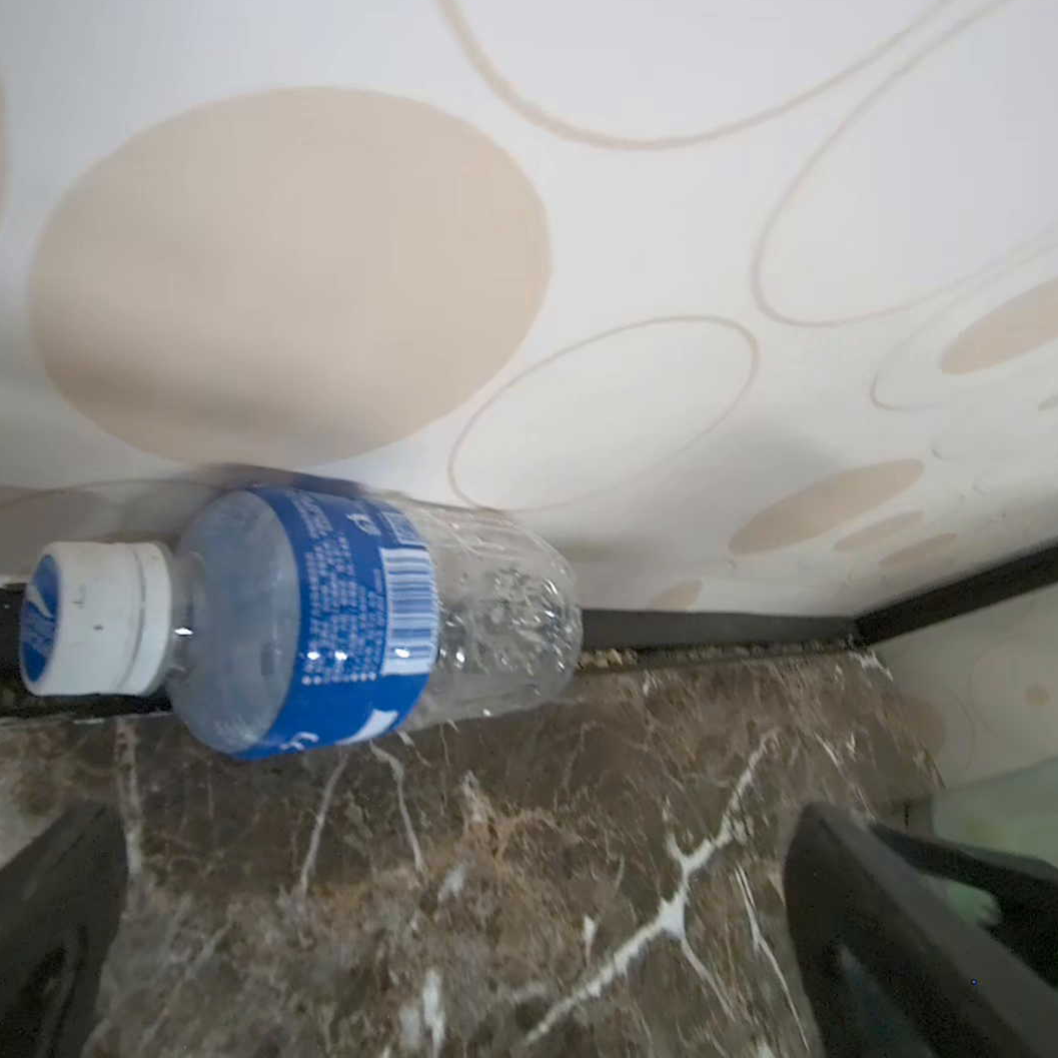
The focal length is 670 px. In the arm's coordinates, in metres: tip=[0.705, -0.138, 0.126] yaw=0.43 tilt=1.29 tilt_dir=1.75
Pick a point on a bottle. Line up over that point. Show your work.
Bottle: at (331, 618)
Spot straight below the gripper: (140, 949)
Offset right in the picture ≈ 0.005 m
Offset up in the picture ≈ 0.055 m
Picture right, in the arm's axes = (cos(yaw), sin(yaw)) = (cos(0.43), sin(0.43)) = (0.909, 0.417)
Picture up, in the arm's axes = (-sin(yaw), cos(yaw)) = (-0.417, 0.909)
Move = offset right · picture right + offset up · picture up = 0.005 · (0.909, 0.417) + 0.055 · (-0.417, 0.909) = (-0.018, 0.052) m
Goal = tip + move = (0.705, -0.138) + (-0.018, 0.052) = (0.687, -0.086) m
Distance to move = √((-0.018)² + 0.052²) = 0.055 m
Already lined up (within 0.02 m)? 0.055 ≥ 0.02, so no
